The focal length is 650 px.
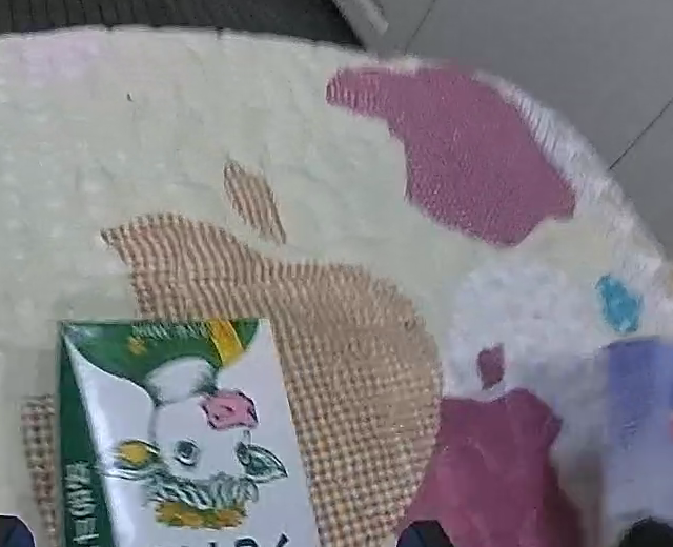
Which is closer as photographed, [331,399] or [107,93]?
[331,399]

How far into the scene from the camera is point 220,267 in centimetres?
19.9

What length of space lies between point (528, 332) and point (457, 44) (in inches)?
35.48

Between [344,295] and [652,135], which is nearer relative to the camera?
[344,295]

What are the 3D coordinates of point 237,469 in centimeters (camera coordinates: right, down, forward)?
(-1.9, 3.9, 12.3)

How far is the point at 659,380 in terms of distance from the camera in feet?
0.54

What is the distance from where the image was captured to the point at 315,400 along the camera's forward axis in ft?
0.61

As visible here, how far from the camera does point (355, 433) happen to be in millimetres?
184

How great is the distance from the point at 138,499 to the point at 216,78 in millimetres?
190

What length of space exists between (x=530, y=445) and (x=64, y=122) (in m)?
0.20

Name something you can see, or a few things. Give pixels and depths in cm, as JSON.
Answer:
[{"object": "box", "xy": [650, 454], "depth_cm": 16.0}]

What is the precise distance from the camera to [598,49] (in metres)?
0.79

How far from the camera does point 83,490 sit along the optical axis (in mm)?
109

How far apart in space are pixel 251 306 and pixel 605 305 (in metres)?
0.17

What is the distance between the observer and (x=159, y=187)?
0.686 feet

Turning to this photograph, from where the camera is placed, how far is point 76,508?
0.11 meters

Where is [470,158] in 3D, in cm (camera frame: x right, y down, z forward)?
(6.3, -5.4, 29.5)

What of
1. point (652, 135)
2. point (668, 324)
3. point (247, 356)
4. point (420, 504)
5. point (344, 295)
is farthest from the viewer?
point (652, 135)
